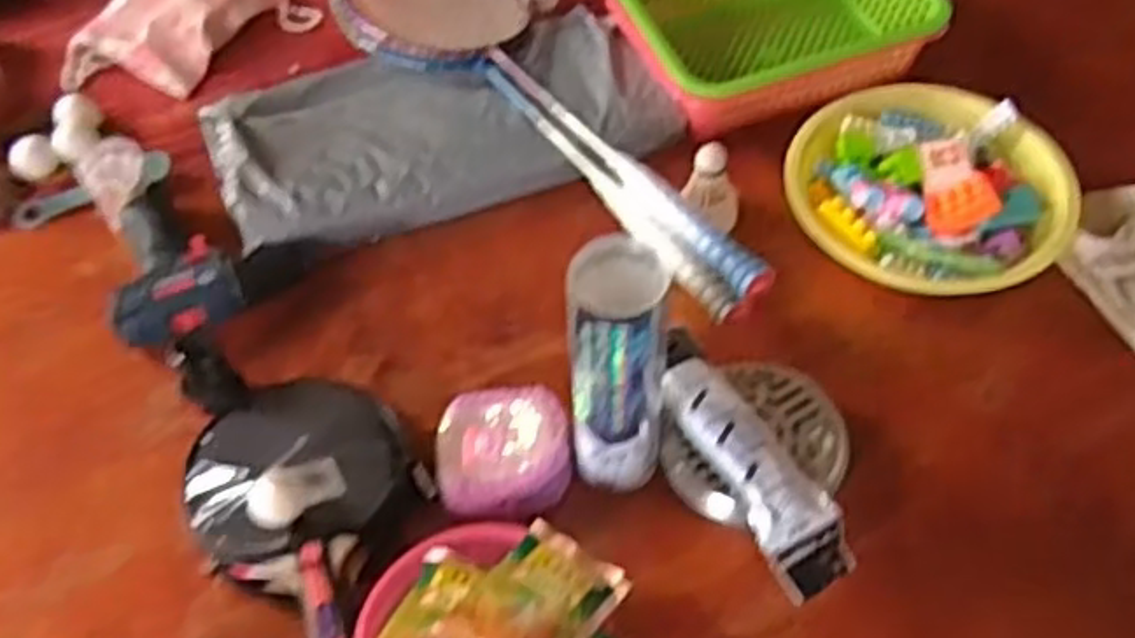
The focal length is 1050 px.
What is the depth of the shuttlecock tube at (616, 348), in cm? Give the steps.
Opposite edges: (616, 234), (616, 492)
True size ≈ 18.6 cm
Size in pixels = 492 - 234 = 258 px
Depth = focal length * true size / size in pixels = 1050 * 18.6 / 258 = 75.7 cm
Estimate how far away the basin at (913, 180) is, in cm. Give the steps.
Opposite edges: (783, 190), (1082, 190)
True size ≈ 27.5 cm
Size in pixels = 1082 - 783 = 299 px
Depth = focal length * true size / size in pixels = 1050 * 27.5 / 299 = 96.6 cm
